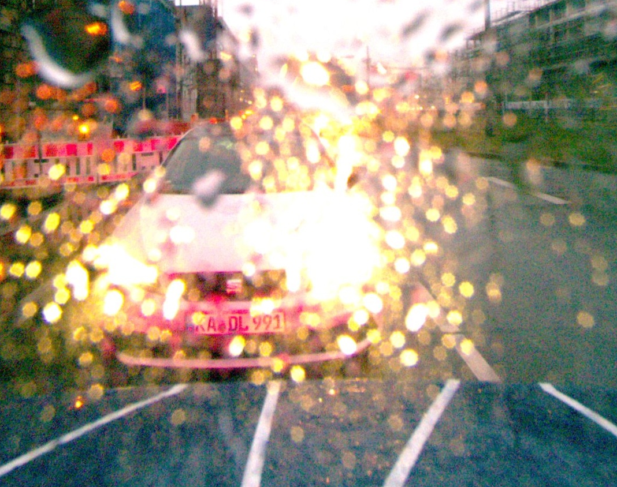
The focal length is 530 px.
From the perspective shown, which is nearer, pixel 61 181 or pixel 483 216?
pixel 483 216

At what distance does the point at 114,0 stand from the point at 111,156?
15080mm

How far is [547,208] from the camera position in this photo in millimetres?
8495

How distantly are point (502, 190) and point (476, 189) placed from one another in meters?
0.47

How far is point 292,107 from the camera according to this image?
18483 millimetres

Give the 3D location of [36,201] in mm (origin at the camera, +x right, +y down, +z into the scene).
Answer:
(-5431, -876, 10244)

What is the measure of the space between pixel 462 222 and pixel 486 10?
2284cm

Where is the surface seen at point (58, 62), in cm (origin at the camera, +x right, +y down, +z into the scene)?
(-1060, -758, 2040)

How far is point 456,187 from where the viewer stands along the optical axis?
1052cm

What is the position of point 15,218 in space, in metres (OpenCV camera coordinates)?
(-5.77, -0.53, 10.17)

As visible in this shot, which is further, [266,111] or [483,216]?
[266,111]

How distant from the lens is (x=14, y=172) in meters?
10.1

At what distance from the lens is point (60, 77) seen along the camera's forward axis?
2117 cm

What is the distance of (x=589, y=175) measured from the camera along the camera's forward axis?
461 inches

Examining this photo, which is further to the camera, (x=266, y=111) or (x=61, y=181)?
(x=266, y=111)

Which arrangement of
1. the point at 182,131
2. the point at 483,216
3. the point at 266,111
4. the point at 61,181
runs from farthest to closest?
the point at 266,111
the point at 182,131
the point at 61,181
the point at 483,216

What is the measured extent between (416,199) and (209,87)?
2791 centimetres

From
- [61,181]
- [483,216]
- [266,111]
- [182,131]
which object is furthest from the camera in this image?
[266,111]

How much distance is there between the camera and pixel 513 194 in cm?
967

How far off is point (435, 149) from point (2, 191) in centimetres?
1295

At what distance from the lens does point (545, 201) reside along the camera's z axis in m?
8.94

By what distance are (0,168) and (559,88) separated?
80342 mm

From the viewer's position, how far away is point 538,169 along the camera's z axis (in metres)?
13.1
